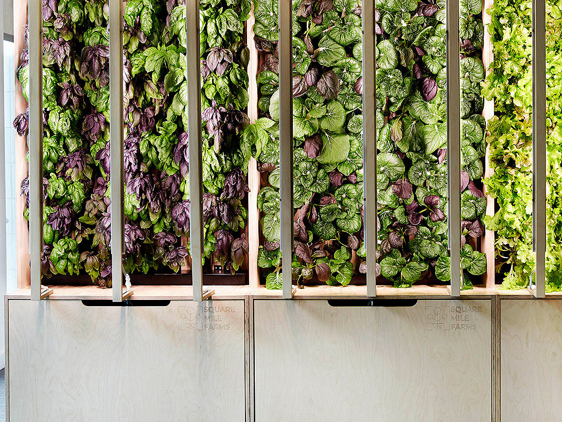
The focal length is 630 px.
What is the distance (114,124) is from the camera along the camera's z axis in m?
2.89

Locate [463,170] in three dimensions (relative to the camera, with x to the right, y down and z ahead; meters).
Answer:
(0.86, -0.19, 2.88)

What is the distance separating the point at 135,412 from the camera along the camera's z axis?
3072mm

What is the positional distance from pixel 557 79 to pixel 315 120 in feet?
3.67

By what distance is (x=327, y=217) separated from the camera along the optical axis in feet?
9.82

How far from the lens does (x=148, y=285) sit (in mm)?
3386

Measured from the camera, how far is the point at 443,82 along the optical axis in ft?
9.23

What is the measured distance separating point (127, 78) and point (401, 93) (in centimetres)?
130

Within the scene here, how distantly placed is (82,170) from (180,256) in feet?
2.03

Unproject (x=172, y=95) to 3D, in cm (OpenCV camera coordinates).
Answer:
(-52, -56, 312)

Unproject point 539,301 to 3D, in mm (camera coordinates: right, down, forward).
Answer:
(1186, 416, 2790)

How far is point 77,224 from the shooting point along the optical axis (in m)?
3.19

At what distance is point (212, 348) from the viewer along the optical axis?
3.00 meters

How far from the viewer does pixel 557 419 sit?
282cm

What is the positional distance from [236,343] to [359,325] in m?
0.58

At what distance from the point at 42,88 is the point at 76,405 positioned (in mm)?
1496

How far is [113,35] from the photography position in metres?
2.86

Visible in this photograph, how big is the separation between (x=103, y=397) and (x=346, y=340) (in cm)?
117
